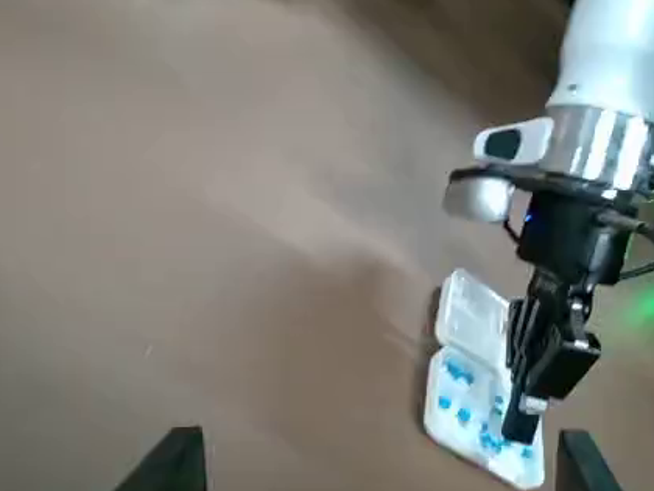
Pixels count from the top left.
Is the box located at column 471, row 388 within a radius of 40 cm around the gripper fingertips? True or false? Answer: True
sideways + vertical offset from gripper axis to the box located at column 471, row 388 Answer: Right 4.3 cm, then down 9.3 cm
